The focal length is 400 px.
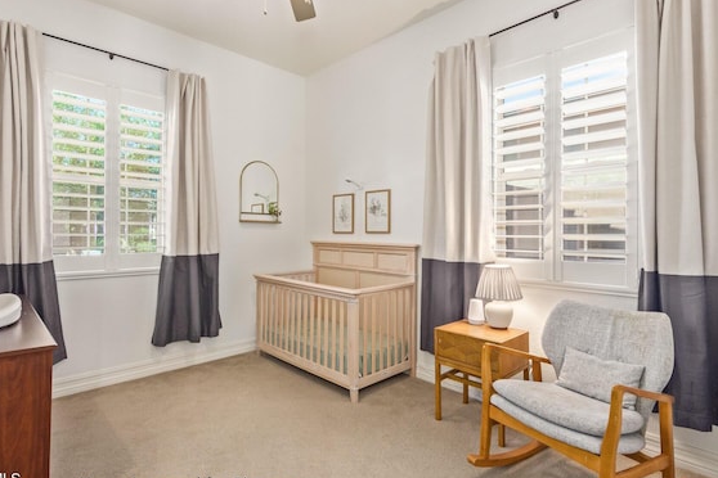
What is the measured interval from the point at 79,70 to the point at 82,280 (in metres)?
1.54

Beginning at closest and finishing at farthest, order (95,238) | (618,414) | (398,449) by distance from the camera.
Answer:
(618,414), (398,449), (95,238)

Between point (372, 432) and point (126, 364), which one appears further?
point (126, 364)

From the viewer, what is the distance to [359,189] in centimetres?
378

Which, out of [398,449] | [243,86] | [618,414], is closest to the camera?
[618,414]

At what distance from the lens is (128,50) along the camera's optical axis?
307 centimetres

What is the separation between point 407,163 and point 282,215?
1492 millimetres

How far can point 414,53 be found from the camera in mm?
3291

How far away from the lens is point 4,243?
2418mm

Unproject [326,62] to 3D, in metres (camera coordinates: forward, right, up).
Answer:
(4.00, -0.33, 1.77)

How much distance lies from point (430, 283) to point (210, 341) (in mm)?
2038

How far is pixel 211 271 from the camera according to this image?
3424 mm

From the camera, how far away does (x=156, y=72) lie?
127 inches

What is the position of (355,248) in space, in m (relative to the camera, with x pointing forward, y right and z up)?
(3.75, -0.04, -0.09)

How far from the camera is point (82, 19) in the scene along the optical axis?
2.84 metres

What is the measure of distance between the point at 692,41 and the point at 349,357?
8.45 ft

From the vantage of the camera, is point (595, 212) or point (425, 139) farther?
point (425, 139)

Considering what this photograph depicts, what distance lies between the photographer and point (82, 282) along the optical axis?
2.89m

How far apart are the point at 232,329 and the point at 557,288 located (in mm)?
2759

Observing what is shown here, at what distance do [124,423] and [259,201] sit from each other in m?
2.20

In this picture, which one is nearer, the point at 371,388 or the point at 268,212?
the point at 371,388

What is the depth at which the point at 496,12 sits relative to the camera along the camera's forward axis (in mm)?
2798

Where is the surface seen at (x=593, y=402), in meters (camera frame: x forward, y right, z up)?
(1.86, 1.03, -0.72)
